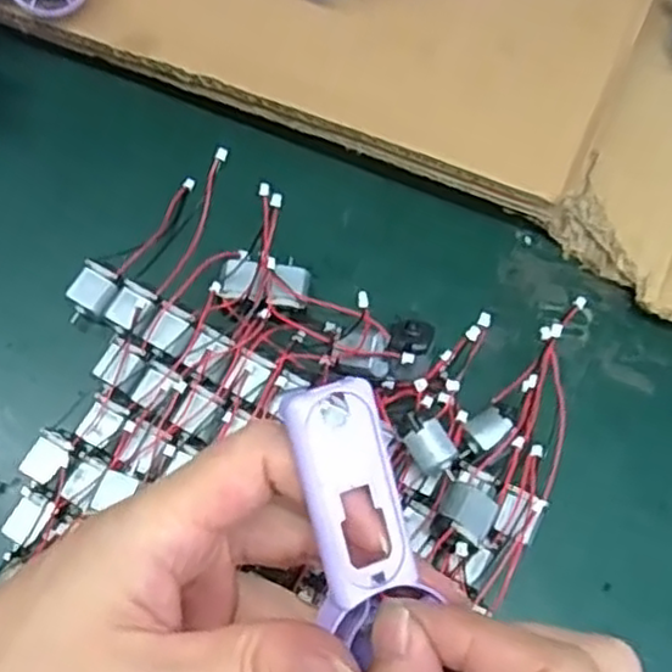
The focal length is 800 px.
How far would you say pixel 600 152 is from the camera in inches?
14.97

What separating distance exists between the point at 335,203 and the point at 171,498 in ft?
0.656

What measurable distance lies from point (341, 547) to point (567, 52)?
0.896 ft

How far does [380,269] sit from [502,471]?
0.349 feet

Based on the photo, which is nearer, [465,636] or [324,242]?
[465,636]

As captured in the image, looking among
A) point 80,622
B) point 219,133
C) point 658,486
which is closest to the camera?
point 80,622

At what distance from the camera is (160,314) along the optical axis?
0.334 m

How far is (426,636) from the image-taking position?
200 millimetres

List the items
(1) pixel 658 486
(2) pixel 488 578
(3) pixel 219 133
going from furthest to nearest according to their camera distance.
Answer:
1. (3) pixel 219 133
2. (1) pixel 658 486
3. (2) pixel 488 578

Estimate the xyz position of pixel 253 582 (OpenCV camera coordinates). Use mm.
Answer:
(-25, 76, 243)

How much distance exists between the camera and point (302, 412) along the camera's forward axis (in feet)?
0.658

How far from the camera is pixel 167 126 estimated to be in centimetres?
38.0

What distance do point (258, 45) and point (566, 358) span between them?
194mm

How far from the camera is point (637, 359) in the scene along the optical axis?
0.357 metres

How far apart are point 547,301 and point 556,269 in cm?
1.6

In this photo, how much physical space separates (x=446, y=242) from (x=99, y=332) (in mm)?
162

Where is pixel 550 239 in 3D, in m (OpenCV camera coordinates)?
(0.097, -0.044, 0.374)

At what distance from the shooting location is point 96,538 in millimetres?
207

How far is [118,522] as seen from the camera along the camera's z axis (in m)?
0.208

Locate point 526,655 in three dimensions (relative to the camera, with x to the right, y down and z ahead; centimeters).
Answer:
(4.5, 7.6, 19.1)

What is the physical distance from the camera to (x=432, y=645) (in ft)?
0.652

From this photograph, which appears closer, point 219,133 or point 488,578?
point 488,578
